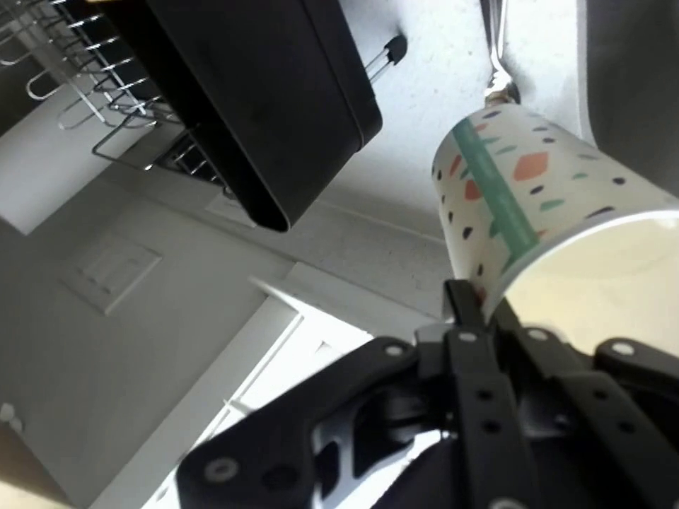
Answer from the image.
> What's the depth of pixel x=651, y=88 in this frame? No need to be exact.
0.42 m
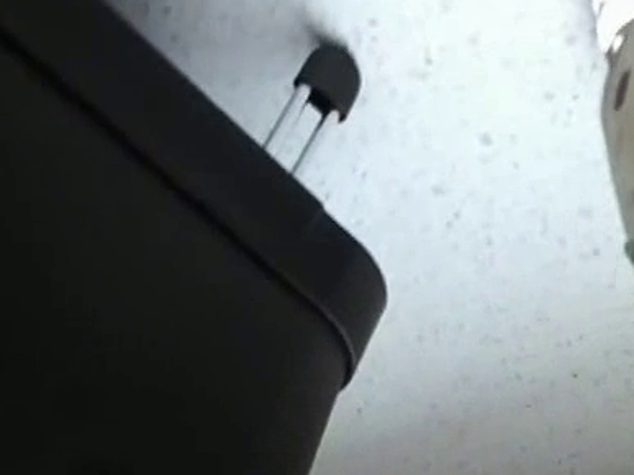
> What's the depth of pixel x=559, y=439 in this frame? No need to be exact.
0.49 m
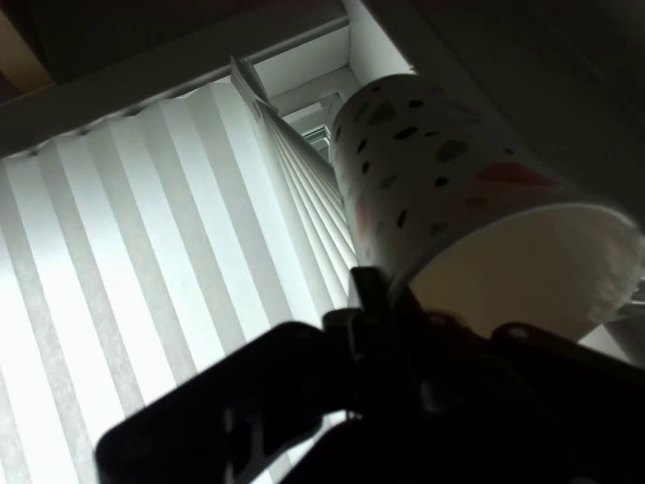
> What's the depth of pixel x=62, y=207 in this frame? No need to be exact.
0.48 m
